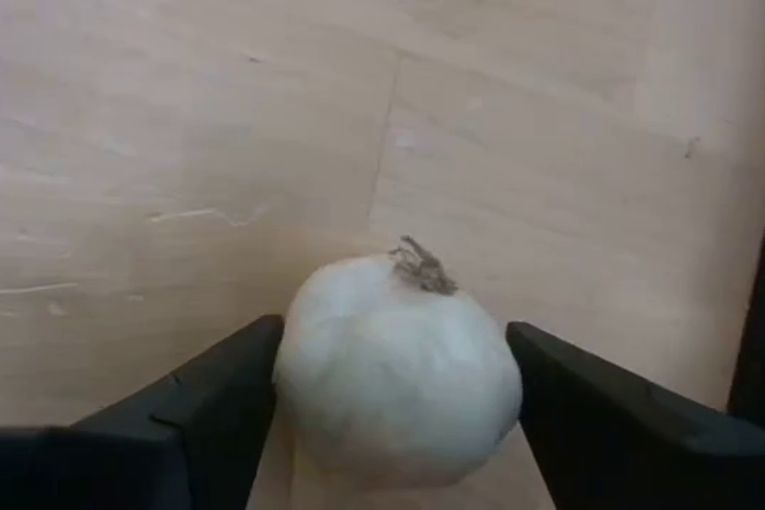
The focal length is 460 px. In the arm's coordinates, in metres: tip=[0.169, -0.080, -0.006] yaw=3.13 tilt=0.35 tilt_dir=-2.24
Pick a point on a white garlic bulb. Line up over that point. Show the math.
White garlic bulb: at (398, 371)
Spot straight below the gripper: (402, 335)
Error right in the image: about -0.009 m
Error up in the image: about 0.001 m
Image right, in the arm's axes = (cos(yaw), sin(yaw)) = (cos(3.13), sin(3.13)) = (-1.000, 0.012)
Image up, in the arm's axes = (-sin(yaw), cos(yaw)) = (-0.012, -1.000)
Move = error right * image right + error up * image up = -0.009 * (-1.000, 0.012) + 0.001 * (-0.012, -1.000) = (0.009, -0.001) m
Goal = tip + move = (0.169, -0.080) + (0.009, -0.001) = (0.178, -0.081) m
Length of the move = sqrt(0.009^2 + (-0.001)^2) = 0.009 m
Already lined up (within 0.02 m)? 0.009 < 0.02, so yes
